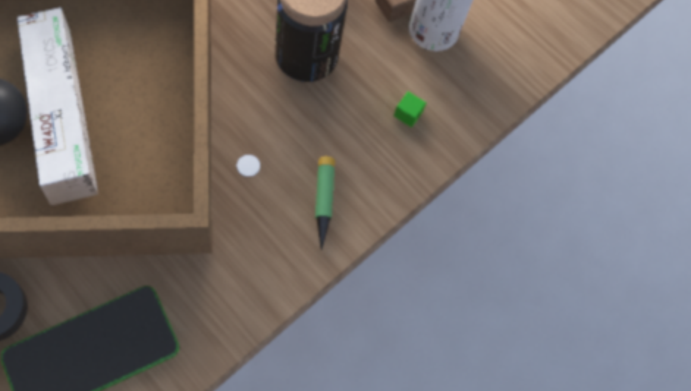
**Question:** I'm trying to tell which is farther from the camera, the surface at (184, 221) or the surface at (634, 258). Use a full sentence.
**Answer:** In terms of distance to the camera, between the surface at (184, 221) and the surface at (634, 258) the larger belongs to the surface at (634, 258).

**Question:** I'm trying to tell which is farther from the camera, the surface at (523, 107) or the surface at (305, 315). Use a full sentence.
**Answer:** In terms of distance to the camera, between the surface at (523, 107) and the surface at (305, 315) the larger belongs to the surface at (305, 315).

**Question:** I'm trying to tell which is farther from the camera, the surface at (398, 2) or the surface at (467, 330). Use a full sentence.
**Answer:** In terms of distance to the camera, between the surface at (398, 2) and the surface at (467, 330) the larger belongs to the surface at (467, 330).

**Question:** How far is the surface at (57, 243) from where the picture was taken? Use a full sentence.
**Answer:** From the viewpoint of this photo, the surface at (57, 243) is 30.4 inches away.

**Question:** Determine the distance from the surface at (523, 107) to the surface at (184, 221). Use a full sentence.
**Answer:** The direct distance between the surface at (523, 107) and the surface at (184, 221) works out to 14.9 inches.

